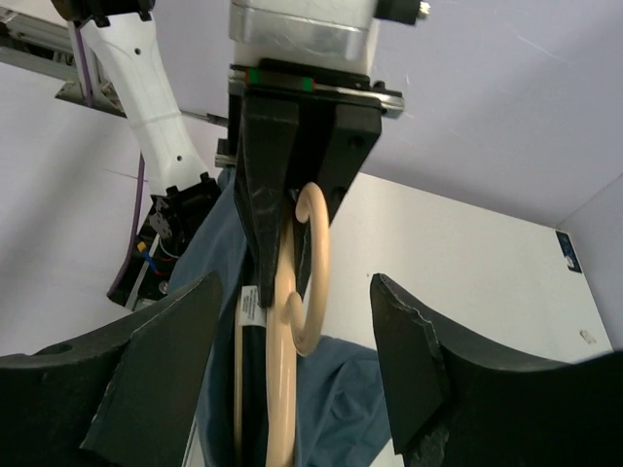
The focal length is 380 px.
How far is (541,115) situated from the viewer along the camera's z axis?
692mm

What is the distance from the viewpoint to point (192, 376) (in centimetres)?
11.7

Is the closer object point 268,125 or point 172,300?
point 172,300

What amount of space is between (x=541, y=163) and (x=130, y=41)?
76.4cm

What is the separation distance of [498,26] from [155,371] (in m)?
0.70

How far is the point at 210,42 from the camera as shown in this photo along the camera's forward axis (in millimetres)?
650

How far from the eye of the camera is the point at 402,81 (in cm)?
67.2

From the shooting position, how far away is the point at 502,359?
71 mm

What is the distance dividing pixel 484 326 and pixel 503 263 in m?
0.17

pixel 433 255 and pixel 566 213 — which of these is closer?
pixel 433 255

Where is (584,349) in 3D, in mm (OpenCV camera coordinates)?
(497, 201, 686)

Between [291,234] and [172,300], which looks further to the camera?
[291,234]

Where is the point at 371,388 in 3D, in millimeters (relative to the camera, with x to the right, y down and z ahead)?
(80, 201, 511)

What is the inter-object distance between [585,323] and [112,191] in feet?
2.93

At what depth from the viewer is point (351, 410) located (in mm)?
491

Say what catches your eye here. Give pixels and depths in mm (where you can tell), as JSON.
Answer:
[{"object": "t-shirt", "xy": [365, 388], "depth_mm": 511}, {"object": "hook", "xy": [313, 263]}]

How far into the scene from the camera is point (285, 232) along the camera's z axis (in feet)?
0.70

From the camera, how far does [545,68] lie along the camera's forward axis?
24.66 inches
